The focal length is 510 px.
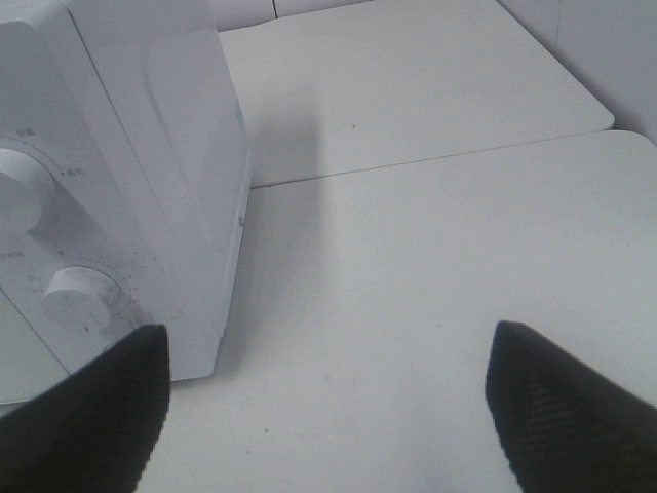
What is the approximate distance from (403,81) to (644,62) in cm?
29.4

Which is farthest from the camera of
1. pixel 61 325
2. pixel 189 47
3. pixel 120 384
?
pixel 189 47

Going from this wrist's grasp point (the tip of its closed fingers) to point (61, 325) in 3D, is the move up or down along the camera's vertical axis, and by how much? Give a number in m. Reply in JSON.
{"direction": "down", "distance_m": 0.023}

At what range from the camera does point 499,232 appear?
1.461 ft

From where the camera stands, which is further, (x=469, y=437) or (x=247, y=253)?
(x=247, y=253)

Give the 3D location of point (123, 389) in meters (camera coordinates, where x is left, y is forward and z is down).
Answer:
(0.037, 0.095, 0.030)

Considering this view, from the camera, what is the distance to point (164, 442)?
33.3cm

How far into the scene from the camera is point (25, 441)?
7.1 centimetres

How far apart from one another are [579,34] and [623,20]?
96 millimetres

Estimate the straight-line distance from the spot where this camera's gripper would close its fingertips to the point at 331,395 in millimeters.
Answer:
236

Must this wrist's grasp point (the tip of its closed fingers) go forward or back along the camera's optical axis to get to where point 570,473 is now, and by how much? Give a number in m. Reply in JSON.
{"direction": "back", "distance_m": 0.033}

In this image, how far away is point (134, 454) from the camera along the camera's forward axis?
101mm

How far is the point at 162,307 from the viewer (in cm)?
30.6

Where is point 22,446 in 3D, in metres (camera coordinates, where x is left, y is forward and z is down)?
(0.041, 0.070, 0.030)

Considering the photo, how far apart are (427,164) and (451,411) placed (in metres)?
0.285

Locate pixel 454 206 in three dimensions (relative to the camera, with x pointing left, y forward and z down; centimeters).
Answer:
(-11.8, 48.1, -1.9)

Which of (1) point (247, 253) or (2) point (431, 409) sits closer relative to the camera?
(2) point (431, 409)

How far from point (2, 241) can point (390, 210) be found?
318mm

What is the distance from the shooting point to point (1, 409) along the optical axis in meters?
0.371

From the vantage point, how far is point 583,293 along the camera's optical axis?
14.99 inches

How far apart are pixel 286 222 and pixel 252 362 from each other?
0.163 metres

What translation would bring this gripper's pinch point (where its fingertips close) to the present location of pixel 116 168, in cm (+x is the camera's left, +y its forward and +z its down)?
(10.5, 13.4, -6.0)

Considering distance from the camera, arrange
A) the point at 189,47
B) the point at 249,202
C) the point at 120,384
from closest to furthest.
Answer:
the point at 120,384 < the point at 189,47 < the point at 249,202

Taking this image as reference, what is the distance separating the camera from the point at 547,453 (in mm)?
95

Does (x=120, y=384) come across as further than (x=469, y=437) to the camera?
No

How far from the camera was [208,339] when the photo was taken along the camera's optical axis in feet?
1.144

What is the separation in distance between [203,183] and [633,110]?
43.6 cm
